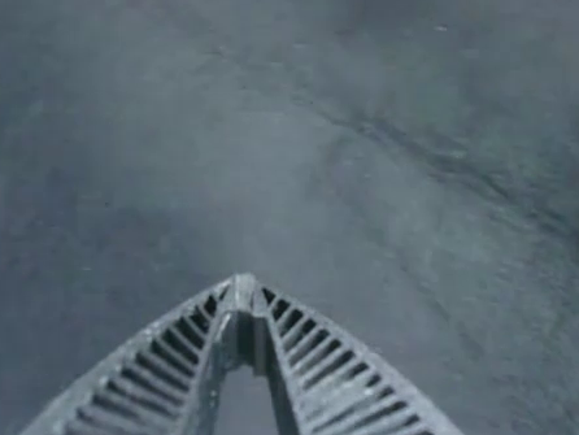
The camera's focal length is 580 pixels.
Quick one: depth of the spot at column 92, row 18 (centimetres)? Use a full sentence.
The distance from the camera to the spot at column 92, row 18 is 25.6 centimetres.
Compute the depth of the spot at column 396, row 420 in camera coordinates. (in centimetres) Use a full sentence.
The estimated depth of the spot at column 396, row 420 from the camera is 8.8 centimetres.
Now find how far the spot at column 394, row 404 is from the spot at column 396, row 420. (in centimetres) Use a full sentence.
Measured in 3D, the distance from the spot at column 396, row 420 to the spot at column 394, row 404 is 0.4 centimetres.
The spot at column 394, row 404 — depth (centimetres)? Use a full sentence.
Looking through the camera, the spot at column 394, row 404 is about 9.1 centimetres away.
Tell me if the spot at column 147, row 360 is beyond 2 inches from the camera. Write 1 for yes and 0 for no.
1
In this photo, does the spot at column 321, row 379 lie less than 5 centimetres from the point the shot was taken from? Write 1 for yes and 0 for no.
0
